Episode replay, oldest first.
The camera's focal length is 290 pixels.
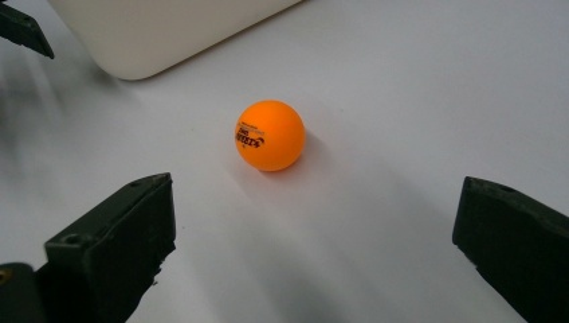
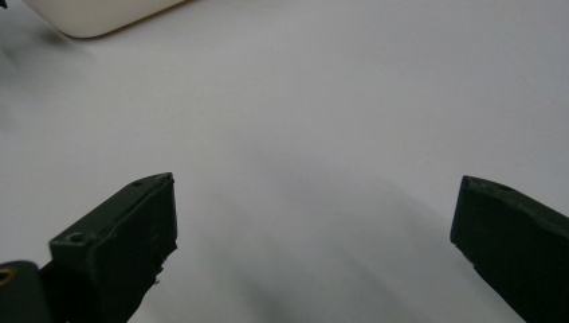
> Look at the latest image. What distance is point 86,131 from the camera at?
I'd say 192 millimeters.
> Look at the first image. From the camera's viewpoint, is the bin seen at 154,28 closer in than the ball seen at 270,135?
no
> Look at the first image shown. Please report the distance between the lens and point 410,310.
Its depth is about 128 millimeters.
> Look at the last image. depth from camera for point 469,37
231 millimeters or so.
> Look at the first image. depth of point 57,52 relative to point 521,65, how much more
75 millimeters farther.
